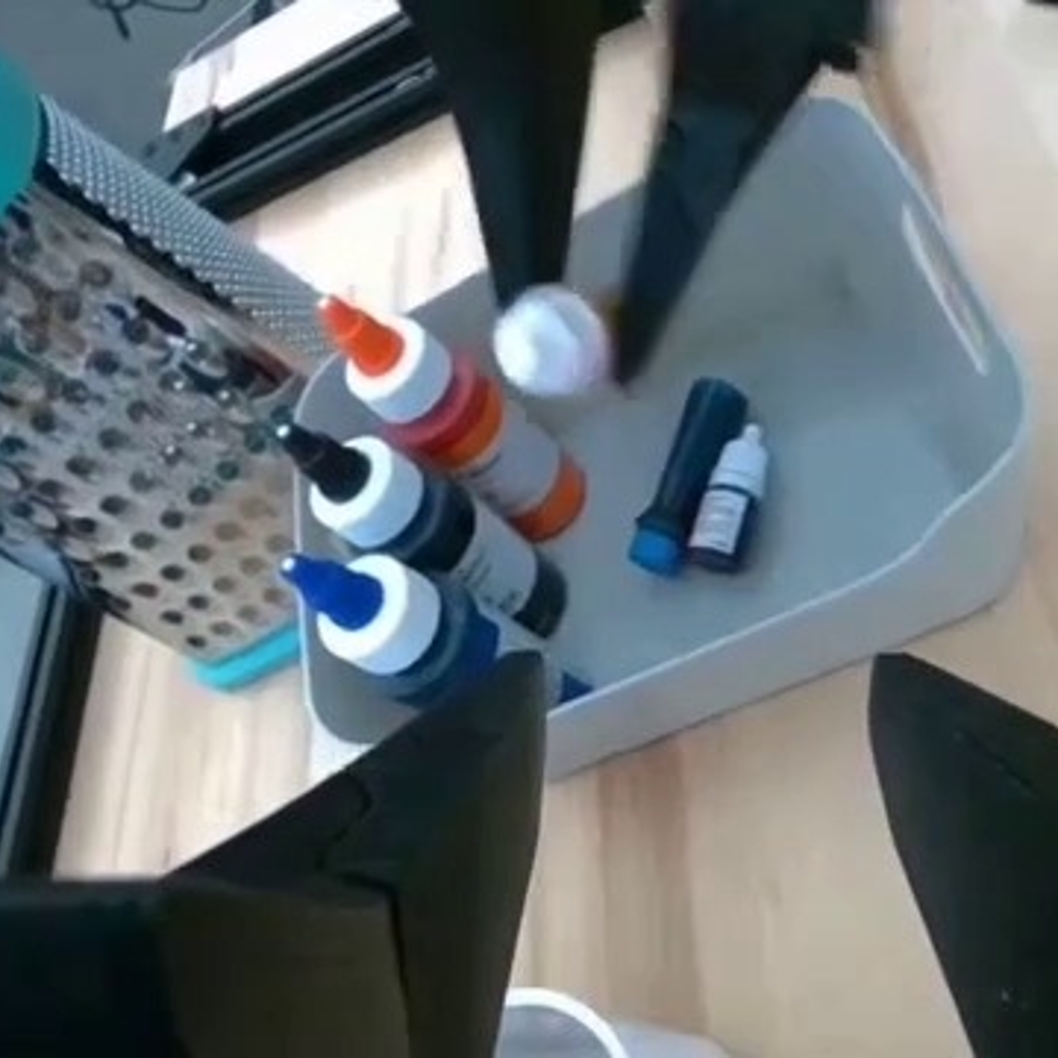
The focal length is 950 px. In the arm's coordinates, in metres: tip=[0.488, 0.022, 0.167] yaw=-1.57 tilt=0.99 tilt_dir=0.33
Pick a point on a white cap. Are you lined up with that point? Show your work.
White cap: pixel (551, 342)
Going straight down, the gripper lands at: (965, 938)
Error right in the picture ≈ -0.026 m
Error up in the picture ≈ 0.068 m
Picture right, in the arm's axes = (cos(yaw), sin(yaw)) = (cos(-1.57), sin(-1.57)) = (0.001, -1.000)
Picture up, in the arm's axes = (-sin(yaw), cos(yaw)) = (1.000, 0.001)
Move = error right × picture right + error up × picture up = -0.026 × (0.001, -1.000) + 0.068 × (1.000, 0.001) = (0.068, 0.026) m
Target = tip + move = (0.488, 0.022) + (0.068, 0.026) = (0.556, 0.048) m
Distance to move = √(0.068² + 0.026²) = 0.073 m
Lined up (within 0.02 m)? 0.073 ≥ 0.02, so no
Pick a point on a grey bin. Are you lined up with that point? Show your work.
Grey bin: pixel (833, 318)
Going straight down, the gripper lands at: (965, 938)
Error right in the picture ≈ -0.004 m
Error up in the picture ≈ 0.185 m
Picture right, in the arm's axes = (cos(yaw), sin(yaw)) = (cos(-1.57), sin(-1.57)) = (0.001, -1.000)
Picture up, in the arm's axes = (-sin(yaw), cos(yaw)) = (1.000, 0.001)
Move = error right × picture right + error up × picture up = -0.004 × (0.001, -1.000) + 0.185 × (1.000, 0.001) = (0.185, 0.004) m
Target = tip + move = (0.488, 0.022) + (0.185, 0.004) = (0.673, 0.026) m
Distance to move = √(0.185² + 0.004²) = 0.185 m
Lined up (within 0.02 m)? 0.185 ≥ 0.02, so no
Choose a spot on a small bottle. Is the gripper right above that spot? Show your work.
Small bottle: pixel (401, 627)
Going straight down, the gripper lands at: (965, 938)
Error right in the picture ≈ -0.104 m
Error up in the picture ≈ 0.063 m
Picture right, in the arm's axes = (cos(yaw), sin(yaw)) = (cos(-1.57), sin(-1.57)) = (0.001, -1.000)
Picture up, in the arm's axes = (-sin(yaw), cos(yaw)) = (1.000, 0.001)
Move = error right × picture right + error up × picture up = -0.104 × (0.001, -1.000) + 0.063 × (1.000, 0.001) = (0.063, 0.104) m
Target = tip + move = (0.488, 0.022) + (0.063, 0.104) = (0.551, 0.126) m
Distance to move = √(0.063² + 0.104²) = 0.122 m
Lined up (within 0.02 m)? 0.122 ≥ 0.02, so no
